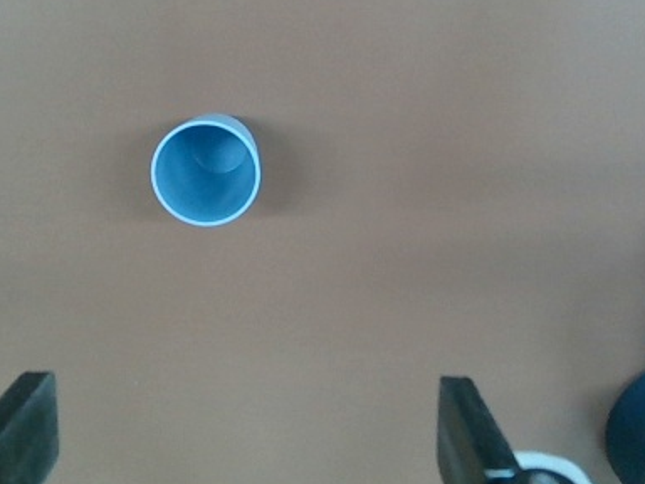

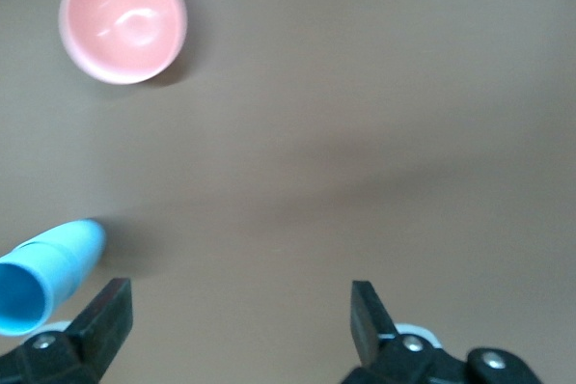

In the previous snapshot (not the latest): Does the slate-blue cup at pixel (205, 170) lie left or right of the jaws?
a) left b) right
a

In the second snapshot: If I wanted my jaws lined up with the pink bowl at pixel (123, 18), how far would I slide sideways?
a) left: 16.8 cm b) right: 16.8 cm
a

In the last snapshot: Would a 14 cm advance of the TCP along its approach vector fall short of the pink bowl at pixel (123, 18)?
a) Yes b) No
a

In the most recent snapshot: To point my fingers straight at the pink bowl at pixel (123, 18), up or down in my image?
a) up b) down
a

